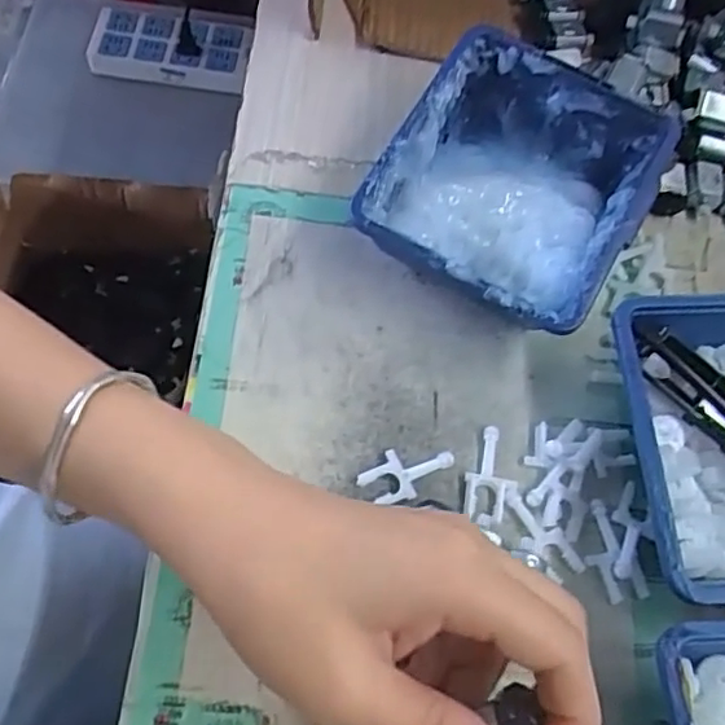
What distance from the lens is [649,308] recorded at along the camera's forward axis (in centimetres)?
30.5

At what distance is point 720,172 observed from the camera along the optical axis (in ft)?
1.283

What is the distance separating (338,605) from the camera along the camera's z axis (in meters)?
0.191

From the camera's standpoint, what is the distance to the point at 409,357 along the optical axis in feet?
1.093

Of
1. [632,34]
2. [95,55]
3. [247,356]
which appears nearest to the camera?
[247,356]

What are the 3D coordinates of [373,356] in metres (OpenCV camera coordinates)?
(0.005, -0.003, 0.331)

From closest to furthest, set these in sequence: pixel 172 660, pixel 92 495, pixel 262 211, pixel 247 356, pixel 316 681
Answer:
pixel 316 681 → pixel 92 495 → pixel 172 660 → pixel 247 356 → pixel 262 211

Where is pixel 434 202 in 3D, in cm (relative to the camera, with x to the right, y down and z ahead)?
(3.3, -7.3, 33.9)

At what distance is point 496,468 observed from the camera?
1.023 feet

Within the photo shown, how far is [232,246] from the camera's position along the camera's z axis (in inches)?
13.74

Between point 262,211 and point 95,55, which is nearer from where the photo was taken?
point 262,211

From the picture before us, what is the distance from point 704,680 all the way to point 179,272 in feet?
2.151

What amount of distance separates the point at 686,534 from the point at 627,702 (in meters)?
0.066

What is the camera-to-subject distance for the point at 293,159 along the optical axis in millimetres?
380

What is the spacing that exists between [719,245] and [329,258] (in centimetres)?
20.6

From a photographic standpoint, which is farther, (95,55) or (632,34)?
(95,55)

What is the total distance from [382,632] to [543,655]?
4.2 cm

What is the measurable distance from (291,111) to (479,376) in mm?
175

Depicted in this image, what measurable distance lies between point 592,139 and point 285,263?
0.159 metres

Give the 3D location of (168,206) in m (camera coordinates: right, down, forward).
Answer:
(-0.188, -0.151, 0.724)

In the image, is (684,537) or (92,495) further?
(684,537)

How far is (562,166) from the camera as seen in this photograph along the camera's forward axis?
373 mm

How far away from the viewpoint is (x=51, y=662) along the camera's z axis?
34.8cm
